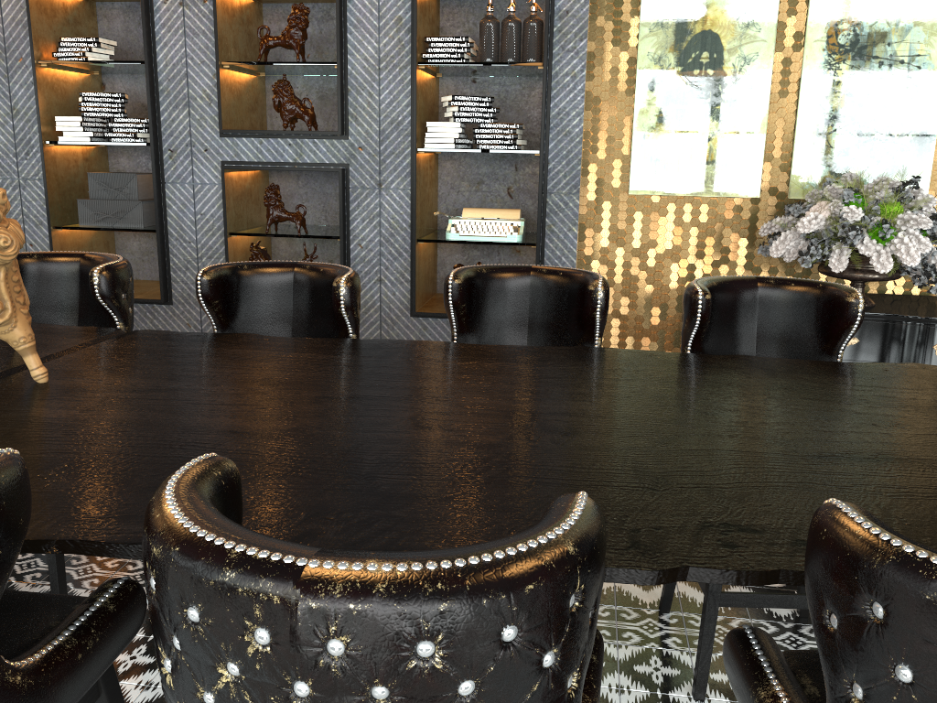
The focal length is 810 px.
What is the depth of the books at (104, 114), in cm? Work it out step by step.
Edge pixels: (81, 113), (126, 114)
Physical size ≈ 26.5 cm
Size in the image = √((126 - 81)² + (114 - 113)²) = 45 px
Distance from the camera = focal length · physical size / size in the image = 810 · 26.5 / 45 = 477.0 cm
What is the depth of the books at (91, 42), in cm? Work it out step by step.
Edge pixels: (60, 40), (116, 42)
Physical size ≈ 33.3 cm
Size in the image = √((116 - 60)² + (42 - 40)²) = 56 px
Distance from the camera = focal length · physical size / size in the image = 810 · 33.3 / 56 = 481.7 cm
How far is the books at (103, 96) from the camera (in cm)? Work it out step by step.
Edge pixels: (79, 96), (127, 98)
Physical size ≈ 28.7 cm
Size in the image = √((127 - 79)² + (98 - 96)²) = 48 px
Distance from the camera = focal length · physical size / size in the image = 810 · 28.7 / 48 = 484.3 cm
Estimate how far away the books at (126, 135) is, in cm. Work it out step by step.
Edge pixels: (107, 131), (149, 136)
Physical size ≈ 25.2 cm
Size in the image = √((149 - 107)² + (136 - 131)²) = 42 px
Distance from the camera = focal length · physical size / size in the image = 810 · 25.2 / 42 = 486.0 cm
